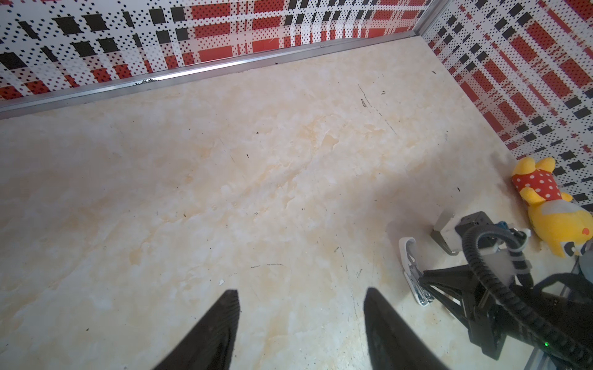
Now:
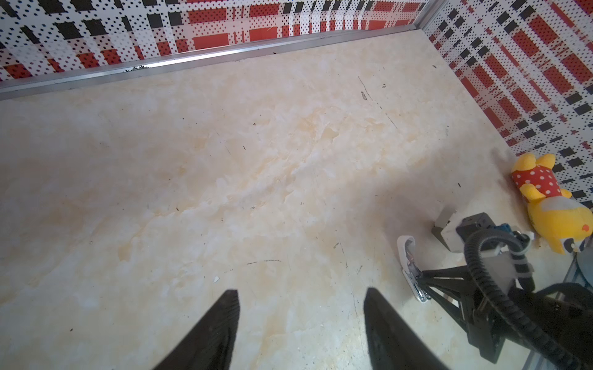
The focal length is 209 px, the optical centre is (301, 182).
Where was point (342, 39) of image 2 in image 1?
[342, 48]
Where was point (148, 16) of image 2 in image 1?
[157, 32]
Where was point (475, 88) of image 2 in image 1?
[474, 92]
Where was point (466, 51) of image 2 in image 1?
[465, 56]
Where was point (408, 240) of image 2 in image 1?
[409, 241]
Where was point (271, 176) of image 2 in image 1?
[273, 183]
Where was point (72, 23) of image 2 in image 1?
[87, 42]
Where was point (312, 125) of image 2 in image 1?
[313, 132]
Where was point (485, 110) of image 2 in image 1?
[485, 114]
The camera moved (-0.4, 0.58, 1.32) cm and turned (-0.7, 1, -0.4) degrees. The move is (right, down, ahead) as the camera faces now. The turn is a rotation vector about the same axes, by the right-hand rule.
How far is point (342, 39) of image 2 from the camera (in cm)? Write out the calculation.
Same point in image 1: (342, 48)
Lens distortion: small, but non-square pixels can throw off triangulation
Depth by eye ≈ 52.7 cm
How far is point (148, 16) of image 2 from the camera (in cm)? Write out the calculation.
Same point in image 1: (157, 32)
Lens distortion: small, but non-square pixels can throw off triangulation
Depth by eye ≈ 32.8 cm
